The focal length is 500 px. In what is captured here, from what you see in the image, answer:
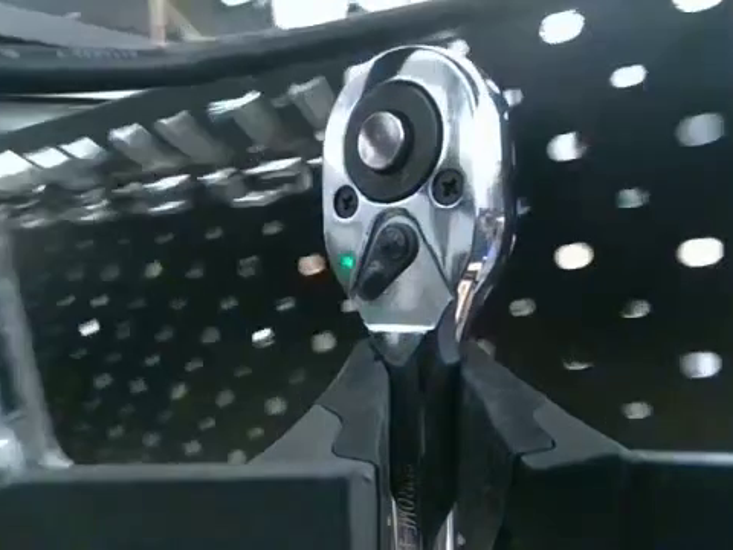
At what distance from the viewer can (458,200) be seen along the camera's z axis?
3.45 inches

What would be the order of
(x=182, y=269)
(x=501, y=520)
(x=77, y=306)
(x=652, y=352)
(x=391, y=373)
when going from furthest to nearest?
(x=77, y=306), (x=182, y=269), (x=652, y=352), (x=391, y=373), (x=501, y=520)

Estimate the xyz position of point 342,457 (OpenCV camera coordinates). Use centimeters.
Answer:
(-0.3, 2.2, 5.9)

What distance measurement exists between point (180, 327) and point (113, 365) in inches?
2.03

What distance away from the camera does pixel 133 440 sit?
226mm

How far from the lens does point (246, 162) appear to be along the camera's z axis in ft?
0.50

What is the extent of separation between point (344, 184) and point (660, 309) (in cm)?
7.5

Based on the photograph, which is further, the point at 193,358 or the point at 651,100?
the point at 193,358

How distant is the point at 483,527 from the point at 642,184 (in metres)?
0.08

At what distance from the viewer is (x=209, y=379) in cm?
19.2

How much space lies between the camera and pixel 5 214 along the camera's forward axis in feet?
0.65

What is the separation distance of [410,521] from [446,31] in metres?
0.10

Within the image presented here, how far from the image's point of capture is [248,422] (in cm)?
18.8

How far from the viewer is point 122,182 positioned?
0.582 feet

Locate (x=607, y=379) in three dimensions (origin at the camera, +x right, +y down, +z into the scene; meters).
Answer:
(0.058, 0.025, 0.119)

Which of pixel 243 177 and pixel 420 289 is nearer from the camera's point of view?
pixel 420 289

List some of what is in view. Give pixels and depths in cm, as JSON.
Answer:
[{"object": "chrome ratchet", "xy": [406, 207], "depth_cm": 9.0}]

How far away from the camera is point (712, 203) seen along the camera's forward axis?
99 millimetres
